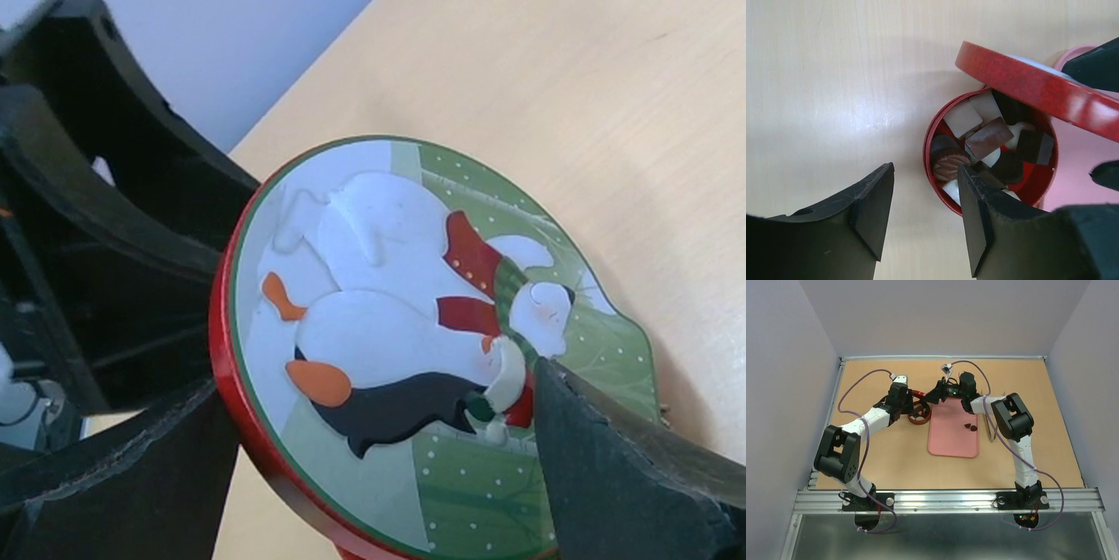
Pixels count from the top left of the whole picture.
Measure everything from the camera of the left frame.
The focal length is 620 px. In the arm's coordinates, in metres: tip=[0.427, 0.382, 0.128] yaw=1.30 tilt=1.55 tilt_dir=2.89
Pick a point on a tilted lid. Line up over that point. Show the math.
Tilted lid: at (406, 307)
Going straight down, the gripper lands at: (387, 376)
Gap right in the picture ≈ 0.014 m
Gap up in the picture ≈ 0.008 m
Picture right, in the arm's axes = (cos(yaw), sin(yaw)) = (cos(1.30), sin(1.30)) = (0.267, 0.964)
Picture up, in the arm's axes = (-sin(yaw), cos(yaw)) = (-0.964, 0.267)
Move = gap right × picture right + gap up × picture up = 0.014 × (0.267, 0.964) + 0.008 × (-0.964, 0.267) = (-0.004, 0.016) m
New position = tip + move = (0.427, 0.382) + (-0.004, 0.016) = (0.423, 0.398) m
Length of the move = √((-0.004)² + 0.016²) = 0.016 m
Lined up before the move (within 0.02 m)? 0.016 < 0.02, so yes
